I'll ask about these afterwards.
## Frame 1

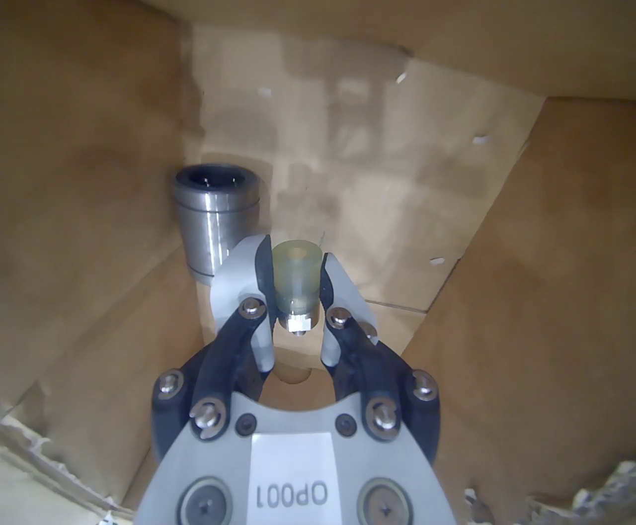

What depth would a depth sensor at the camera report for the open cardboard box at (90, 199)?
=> I'd say 9.8 cm.
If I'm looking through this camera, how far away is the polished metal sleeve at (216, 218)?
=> I'd estimate 13.4 cm.
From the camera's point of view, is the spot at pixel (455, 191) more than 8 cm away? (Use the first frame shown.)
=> Yes
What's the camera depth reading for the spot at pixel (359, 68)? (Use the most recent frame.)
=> 13.0 cm, roughly.
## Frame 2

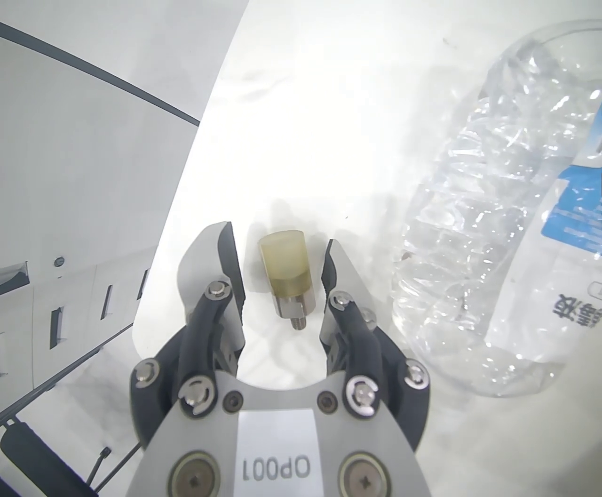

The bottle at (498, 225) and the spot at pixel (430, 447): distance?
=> Just about 17.6 cm.
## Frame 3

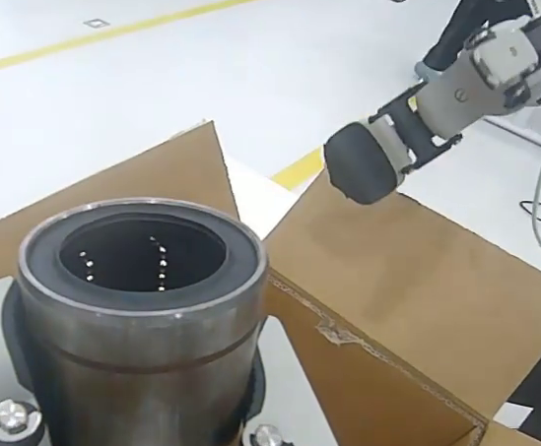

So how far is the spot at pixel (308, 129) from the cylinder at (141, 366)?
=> About 250.3 cm, straight-line.
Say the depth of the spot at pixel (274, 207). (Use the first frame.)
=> Depth: 18.1 cm.
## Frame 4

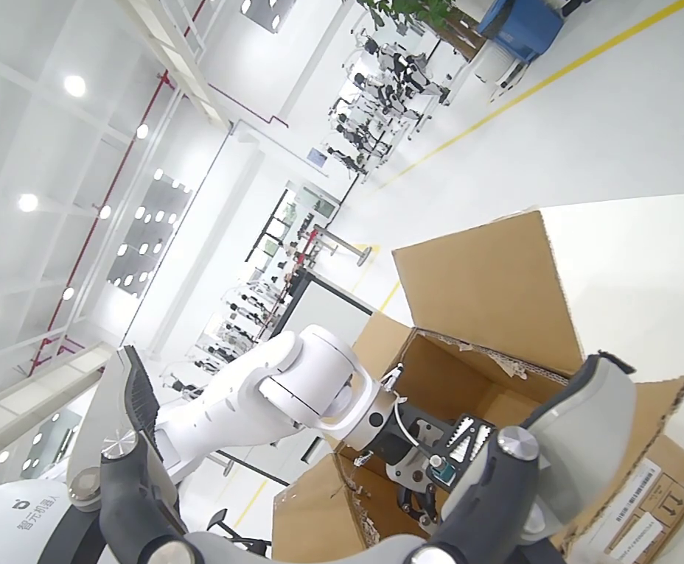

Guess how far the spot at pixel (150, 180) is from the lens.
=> 467.3 cm from the camera.
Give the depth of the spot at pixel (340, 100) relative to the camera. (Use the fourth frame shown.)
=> Around 464.6 cm.
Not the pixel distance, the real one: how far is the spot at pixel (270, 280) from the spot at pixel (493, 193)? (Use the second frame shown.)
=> approx 10.5 cm
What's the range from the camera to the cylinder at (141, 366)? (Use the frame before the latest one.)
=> I'd say 8.1 cm.
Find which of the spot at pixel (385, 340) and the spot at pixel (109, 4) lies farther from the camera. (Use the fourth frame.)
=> My answer is the spot at pixel (109, 4).
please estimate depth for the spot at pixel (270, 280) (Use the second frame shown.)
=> About 12.4 cm.
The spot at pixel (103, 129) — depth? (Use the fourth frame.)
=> Around 357.4 cm.
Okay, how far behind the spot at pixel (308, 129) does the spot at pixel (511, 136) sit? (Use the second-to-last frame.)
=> The spot at pixel (511, 136) sits 49.4 cm further back.
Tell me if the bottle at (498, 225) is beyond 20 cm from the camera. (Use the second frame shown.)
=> No
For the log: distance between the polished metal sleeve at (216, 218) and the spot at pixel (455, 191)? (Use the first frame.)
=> approx 15.7 cm
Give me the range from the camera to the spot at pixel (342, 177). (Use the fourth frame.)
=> Close to 496.7 cm.
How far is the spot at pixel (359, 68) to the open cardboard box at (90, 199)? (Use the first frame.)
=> They're about 15.3 cm apart.
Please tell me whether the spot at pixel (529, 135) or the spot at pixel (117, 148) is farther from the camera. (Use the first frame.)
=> the spot at pixel (529, 135)
